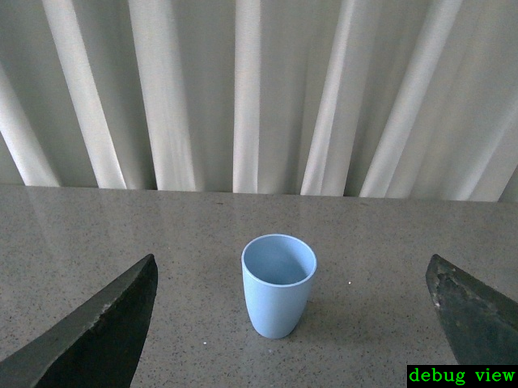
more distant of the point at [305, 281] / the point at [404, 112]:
The point at [404, 112].
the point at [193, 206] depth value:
616 mm.
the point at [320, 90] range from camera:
558 mm.
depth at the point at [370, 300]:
433 mm.
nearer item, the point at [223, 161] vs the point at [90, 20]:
The point at [90, 20].
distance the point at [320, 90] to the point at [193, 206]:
312 mm.
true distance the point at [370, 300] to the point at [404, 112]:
315 mm.
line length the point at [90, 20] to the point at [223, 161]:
317 mm.
